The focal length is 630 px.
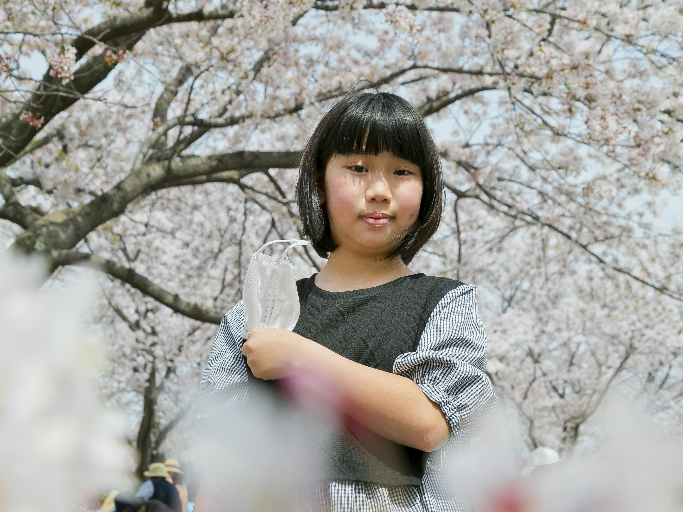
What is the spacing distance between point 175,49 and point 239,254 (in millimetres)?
2773

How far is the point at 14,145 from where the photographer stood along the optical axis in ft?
14.4

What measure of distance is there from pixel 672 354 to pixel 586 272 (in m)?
2.96

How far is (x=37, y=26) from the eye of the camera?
4851 mm

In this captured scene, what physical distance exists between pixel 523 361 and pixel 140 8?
9.75 m

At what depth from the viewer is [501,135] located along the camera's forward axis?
22.4 ft

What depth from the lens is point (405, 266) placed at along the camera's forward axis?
4.10ft

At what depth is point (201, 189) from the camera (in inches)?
361

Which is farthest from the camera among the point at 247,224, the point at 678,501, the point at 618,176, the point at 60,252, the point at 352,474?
the point at 247,224

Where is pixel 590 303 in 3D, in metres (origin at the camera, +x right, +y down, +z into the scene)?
(4.21, 0.80, 10.56)

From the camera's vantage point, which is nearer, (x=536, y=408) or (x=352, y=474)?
(x=352, y=474)

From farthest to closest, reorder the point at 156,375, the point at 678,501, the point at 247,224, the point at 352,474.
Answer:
the point at 156,375 > the point at 247,224 > the point at 352,474 > the point at 678,501

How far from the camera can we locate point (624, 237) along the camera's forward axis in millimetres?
5631

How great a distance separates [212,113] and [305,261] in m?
1.91

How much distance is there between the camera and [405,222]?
1148 mm

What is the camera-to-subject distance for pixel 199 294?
9869 millimetres

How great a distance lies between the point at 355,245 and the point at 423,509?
0.49 metres

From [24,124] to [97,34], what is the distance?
848 millimetres

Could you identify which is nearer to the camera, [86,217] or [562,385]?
[86,217]

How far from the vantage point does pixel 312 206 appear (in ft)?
4.08

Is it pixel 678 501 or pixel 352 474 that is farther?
pixel 352 474

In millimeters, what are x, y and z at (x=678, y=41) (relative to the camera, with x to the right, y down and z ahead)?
(2457, -1567, 4543)

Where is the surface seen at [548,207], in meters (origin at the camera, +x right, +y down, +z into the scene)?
(1.97, -0.47, 5.98)
